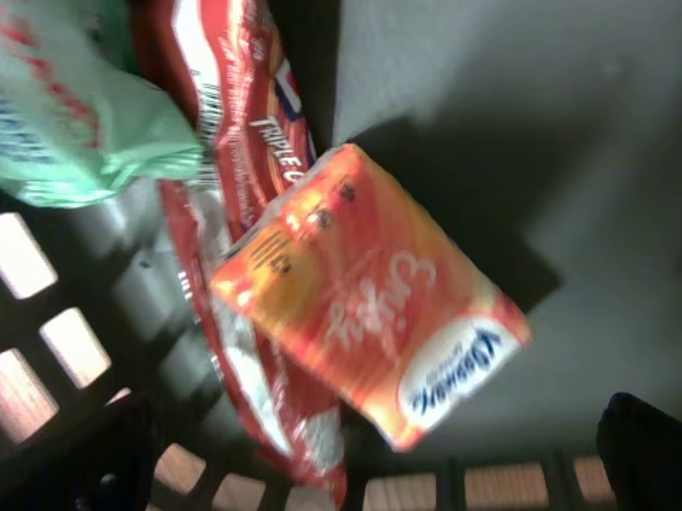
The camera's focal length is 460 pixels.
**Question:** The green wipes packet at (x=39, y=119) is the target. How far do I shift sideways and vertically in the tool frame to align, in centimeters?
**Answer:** left by 7 cm and up by 6 cm

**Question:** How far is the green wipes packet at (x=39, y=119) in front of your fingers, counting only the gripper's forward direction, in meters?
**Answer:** 0.03 m

